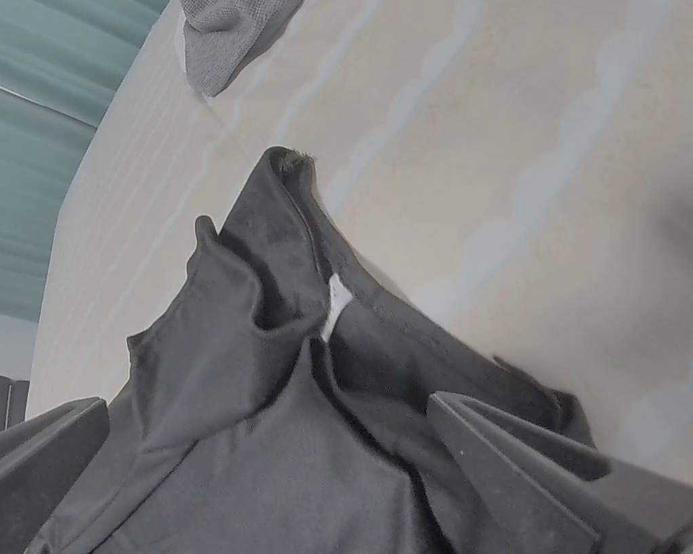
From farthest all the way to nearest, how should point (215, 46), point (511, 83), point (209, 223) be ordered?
1. point (215, 46)
2. point (209, 223)
3. point (511, 83)

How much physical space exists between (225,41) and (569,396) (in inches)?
13.10

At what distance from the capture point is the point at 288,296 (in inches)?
6.33

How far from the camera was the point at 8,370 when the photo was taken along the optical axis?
1586mm

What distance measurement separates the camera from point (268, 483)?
0.135 m

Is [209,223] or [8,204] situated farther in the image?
[8,204]

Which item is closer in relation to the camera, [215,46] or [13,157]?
[215,46]

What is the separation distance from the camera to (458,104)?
14.1cm

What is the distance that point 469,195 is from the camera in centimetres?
13.3

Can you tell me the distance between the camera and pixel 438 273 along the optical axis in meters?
0.136

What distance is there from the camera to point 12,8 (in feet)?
2.285

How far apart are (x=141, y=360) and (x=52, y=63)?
157.4cm

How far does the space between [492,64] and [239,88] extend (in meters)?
0.224

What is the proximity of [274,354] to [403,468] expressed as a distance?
69 millimetres

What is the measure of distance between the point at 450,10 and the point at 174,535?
12.72 inches

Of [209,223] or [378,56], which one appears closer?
[378,56]

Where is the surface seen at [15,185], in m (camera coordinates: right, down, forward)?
(-1.627, -0.423, 1.214)

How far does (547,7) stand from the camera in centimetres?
11.9

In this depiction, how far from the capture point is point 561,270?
0.108 meters

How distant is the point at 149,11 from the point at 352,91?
148.8 centimetres

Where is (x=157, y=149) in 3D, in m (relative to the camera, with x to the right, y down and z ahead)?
(-0.237, -0.162, 0.386)

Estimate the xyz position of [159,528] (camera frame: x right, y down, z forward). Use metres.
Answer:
(-0.107, 0.164, 0.178)

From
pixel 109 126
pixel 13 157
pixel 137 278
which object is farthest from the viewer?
pixel 13 157
